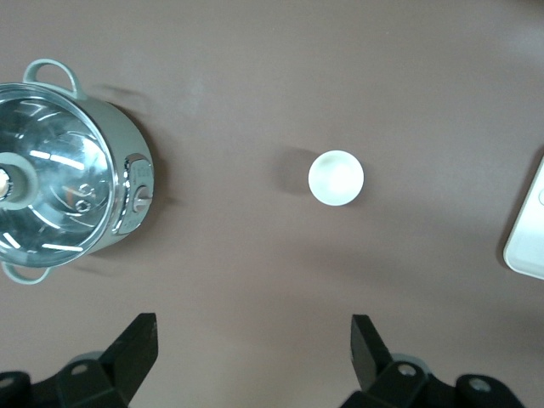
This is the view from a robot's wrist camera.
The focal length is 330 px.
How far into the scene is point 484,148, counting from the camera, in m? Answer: 0.529 m from the camera.
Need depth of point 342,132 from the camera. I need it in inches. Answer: Point 342,132 sits about 21.0 in away.
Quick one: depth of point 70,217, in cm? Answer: It's roughly 48.2 cm from the lens.
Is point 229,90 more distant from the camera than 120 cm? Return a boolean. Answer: False
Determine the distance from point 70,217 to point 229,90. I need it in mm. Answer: About 308 mm, straight-line.
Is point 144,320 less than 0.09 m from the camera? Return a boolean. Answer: False
